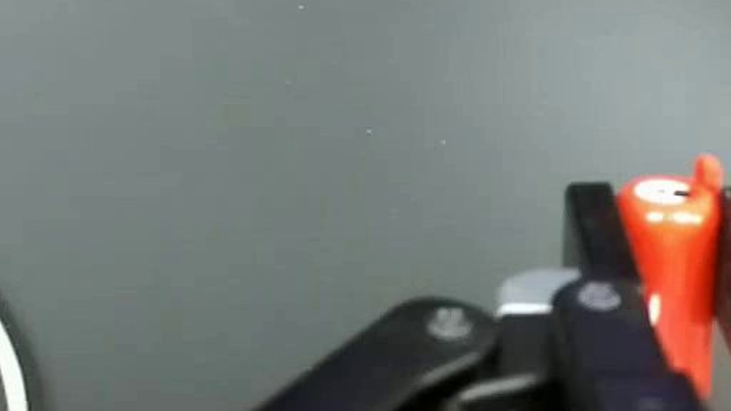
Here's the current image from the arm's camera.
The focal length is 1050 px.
- range to the red cap @ <673, 240>: 16 centimeters
- the spot at pixel <513, 183> camera distance: 35 centimeters
- the spot at pixel <593, 227> camera distance: 15 centimeters
- range to the spot at pixel <301, 117>: 35 centimeters
- the spot at pixel <170, 247> distance from the red cap @ <673, 240>: 21 centimeters
- the spot at pixel <301, 117> to the spot at pixel <631, 169> straight line: 11 centimeters
